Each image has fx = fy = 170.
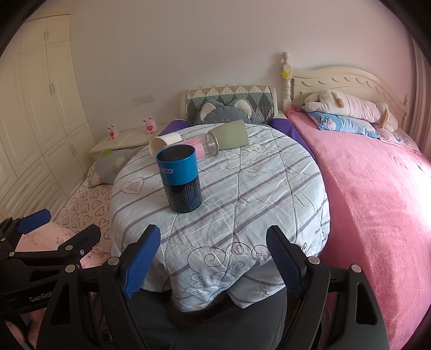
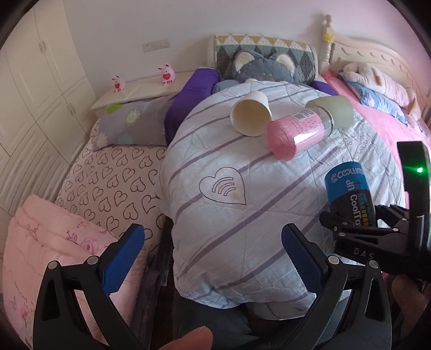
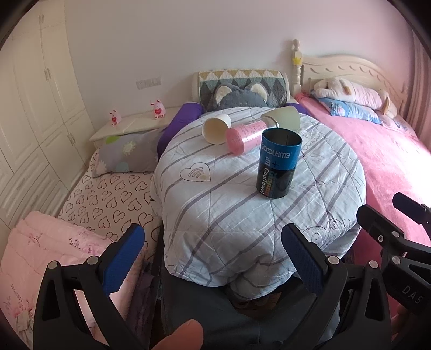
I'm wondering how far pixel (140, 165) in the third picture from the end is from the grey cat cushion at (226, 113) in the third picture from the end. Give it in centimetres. 78.0 cm
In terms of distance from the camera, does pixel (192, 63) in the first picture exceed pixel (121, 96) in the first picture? No
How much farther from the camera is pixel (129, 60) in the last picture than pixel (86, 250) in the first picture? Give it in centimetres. 101.5 cm
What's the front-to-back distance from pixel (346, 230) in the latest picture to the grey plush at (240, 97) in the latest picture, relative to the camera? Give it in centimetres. 77.3 cm
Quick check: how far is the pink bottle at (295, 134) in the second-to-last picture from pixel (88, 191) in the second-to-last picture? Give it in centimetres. 105.5 cm
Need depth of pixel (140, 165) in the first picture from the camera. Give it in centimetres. 45.2 cm
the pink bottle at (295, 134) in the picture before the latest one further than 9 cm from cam Yes
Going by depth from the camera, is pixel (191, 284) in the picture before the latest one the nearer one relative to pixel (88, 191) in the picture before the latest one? Yes
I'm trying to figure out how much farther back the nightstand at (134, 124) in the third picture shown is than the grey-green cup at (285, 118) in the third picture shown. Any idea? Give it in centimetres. 89.0 cm
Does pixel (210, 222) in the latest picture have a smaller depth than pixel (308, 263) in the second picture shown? No
